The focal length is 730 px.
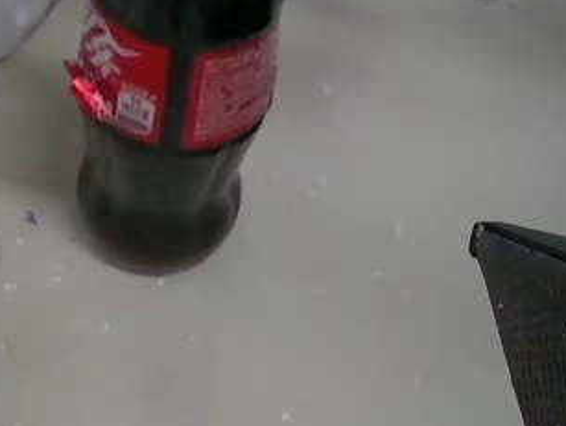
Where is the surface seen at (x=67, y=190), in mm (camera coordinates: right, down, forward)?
(-79, -8, 258)

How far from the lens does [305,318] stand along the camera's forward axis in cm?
25.3

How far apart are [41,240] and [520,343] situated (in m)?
0.186

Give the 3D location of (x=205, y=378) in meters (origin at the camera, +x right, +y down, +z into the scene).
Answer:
(-0.025, 0.053, 0.234)

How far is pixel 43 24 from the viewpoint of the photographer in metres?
0.295

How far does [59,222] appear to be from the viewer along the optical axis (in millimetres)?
251

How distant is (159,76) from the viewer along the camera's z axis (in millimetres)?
170

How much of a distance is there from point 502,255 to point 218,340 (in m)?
0.154

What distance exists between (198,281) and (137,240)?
0.029 metres

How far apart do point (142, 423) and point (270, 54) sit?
11.8cm

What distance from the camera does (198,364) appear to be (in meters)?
0.236

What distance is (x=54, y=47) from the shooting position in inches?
11.43

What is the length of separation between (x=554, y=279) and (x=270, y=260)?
0.175m

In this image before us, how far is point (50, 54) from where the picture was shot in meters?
0.288

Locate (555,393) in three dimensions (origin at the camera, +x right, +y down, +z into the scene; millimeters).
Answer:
(31, 21, 90)

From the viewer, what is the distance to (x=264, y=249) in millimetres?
263

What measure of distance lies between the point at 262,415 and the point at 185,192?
7.5 cm

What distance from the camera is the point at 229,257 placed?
0.258 m
